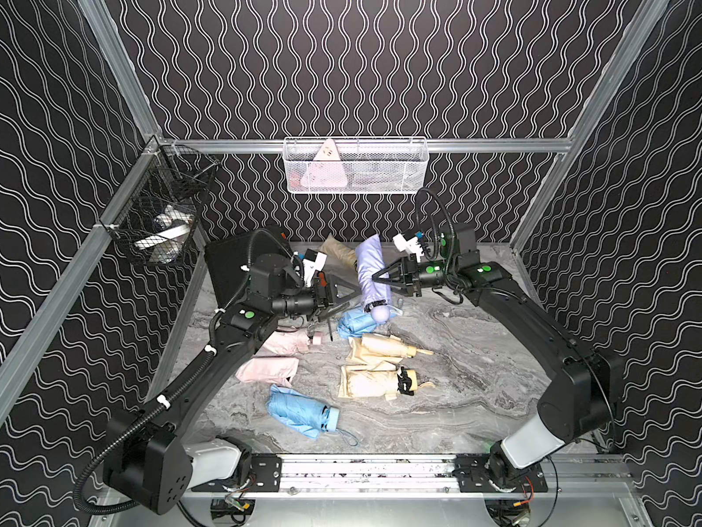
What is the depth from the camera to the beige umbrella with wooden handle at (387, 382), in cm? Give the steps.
Physical size ≈ 9.3 cm
Opposite edges: (387, 364), (387, 400)
Apparent size = 400 - 364 = 36 px
Focal length ≈ 330 px
Distance from the camera = focal length · physical size / apparent size = 330 · 9.3 / 36 = 85.3 cm
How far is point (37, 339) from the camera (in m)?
0.54
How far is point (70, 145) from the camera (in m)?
0.66
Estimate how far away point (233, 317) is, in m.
0.57
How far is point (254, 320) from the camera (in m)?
0.56
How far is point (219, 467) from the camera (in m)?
0.60
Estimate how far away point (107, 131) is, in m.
0.77
